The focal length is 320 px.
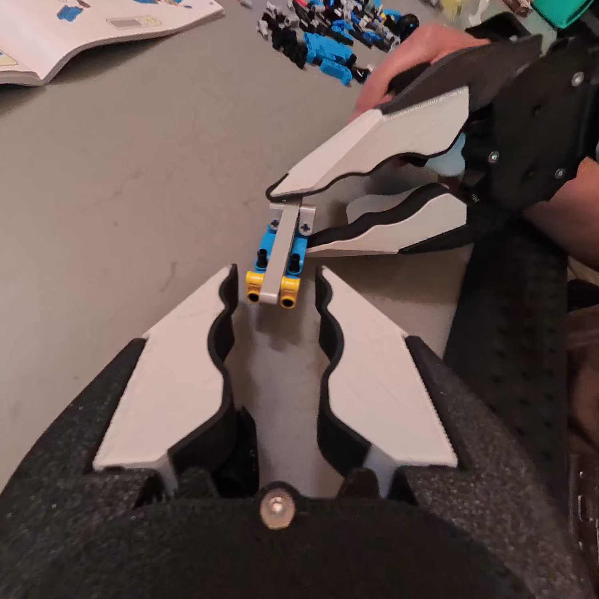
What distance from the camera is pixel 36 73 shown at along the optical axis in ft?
0.544

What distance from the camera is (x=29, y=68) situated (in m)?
0.165

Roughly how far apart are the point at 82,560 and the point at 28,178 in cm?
17.4

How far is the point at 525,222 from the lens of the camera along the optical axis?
0.334 m

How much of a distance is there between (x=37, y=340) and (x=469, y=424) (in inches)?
6.08

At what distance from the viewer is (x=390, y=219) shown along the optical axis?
18.5 centimetres

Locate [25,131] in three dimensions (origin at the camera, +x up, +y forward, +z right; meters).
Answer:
(0.086, 0.157, -0.141)

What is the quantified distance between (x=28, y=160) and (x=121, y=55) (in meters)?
0.108

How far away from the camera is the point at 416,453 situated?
0.065 metres

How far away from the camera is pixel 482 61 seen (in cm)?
14.7

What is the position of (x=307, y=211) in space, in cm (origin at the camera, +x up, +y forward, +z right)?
(4.5, 16.6, 0.3)

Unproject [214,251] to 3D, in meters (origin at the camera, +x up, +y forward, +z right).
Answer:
(0.027, 0.181, -0.050)

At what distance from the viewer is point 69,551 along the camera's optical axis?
0.146 ft

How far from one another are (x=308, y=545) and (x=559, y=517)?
4.4cm

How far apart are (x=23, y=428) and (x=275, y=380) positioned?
105 mm

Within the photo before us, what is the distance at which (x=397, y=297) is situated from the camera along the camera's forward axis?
23.5 centimetres

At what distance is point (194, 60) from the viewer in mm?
238

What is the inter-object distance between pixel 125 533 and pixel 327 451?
1.78 inches
